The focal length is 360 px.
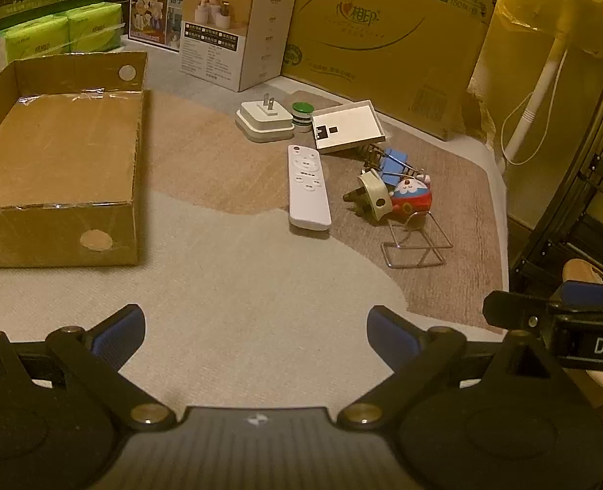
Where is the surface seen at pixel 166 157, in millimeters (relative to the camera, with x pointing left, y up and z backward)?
(146, 95, -369)

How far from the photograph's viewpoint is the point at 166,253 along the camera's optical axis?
0.282m

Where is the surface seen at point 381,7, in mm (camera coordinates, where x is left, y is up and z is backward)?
(-136, 362, -469)

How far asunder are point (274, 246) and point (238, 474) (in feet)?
0.897

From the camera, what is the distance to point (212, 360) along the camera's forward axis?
234mm

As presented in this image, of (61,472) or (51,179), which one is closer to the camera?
(61,472)

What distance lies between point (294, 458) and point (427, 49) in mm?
582

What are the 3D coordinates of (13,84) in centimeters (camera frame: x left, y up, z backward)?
(40.0, 22.3, -35.5)

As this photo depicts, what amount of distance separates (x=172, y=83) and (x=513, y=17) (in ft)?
2.803

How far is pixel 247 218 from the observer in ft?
1.095

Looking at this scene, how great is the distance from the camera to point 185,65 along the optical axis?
0.530 meters

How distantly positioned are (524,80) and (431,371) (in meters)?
1.159

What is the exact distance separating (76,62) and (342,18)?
1.361 feet

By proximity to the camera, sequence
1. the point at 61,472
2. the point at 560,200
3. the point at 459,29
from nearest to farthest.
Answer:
the point at 61,472 < the point at 459,29 < the point at 560,200

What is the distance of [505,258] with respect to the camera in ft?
1.292

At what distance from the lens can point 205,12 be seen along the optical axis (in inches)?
17.87

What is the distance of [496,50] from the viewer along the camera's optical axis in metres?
0.901

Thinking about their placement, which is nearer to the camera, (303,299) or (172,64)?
(303,299)

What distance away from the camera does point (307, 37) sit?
1.804 ft

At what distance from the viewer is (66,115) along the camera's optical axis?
37.8cm

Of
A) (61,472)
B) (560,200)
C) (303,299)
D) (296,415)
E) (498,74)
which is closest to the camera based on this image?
(61,472)

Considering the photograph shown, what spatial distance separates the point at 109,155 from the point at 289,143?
8.59 inches

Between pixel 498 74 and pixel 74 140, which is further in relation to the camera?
pixel 498 74
